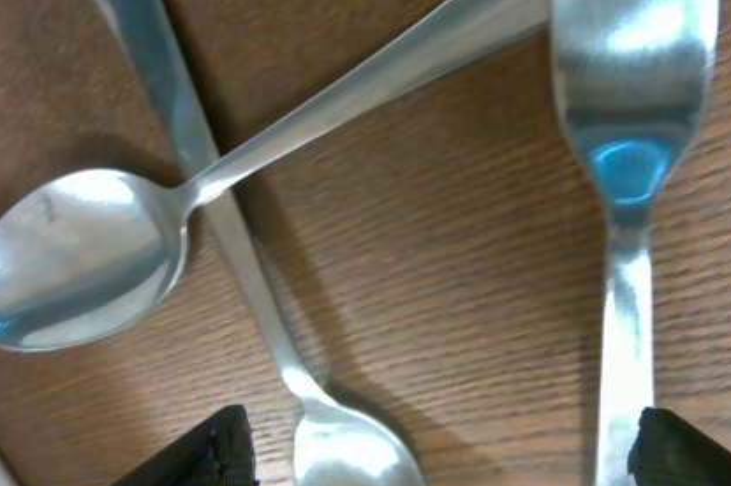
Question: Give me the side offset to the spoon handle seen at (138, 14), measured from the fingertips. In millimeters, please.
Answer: 68 millimeters left.

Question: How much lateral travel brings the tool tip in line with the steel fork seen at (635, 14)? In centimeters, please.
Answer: 3.0 centimeters right.

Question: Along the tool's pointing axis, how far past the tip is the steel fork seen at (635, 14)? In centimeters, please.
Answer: 2.3 centimeters.

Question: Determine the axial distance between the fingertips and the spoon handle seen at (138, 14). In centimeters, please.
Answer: 6.3 centimeters.

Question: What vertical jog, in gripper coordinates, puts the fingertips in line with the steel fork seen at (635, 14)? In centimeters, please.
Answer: 6.4 centimeters up.

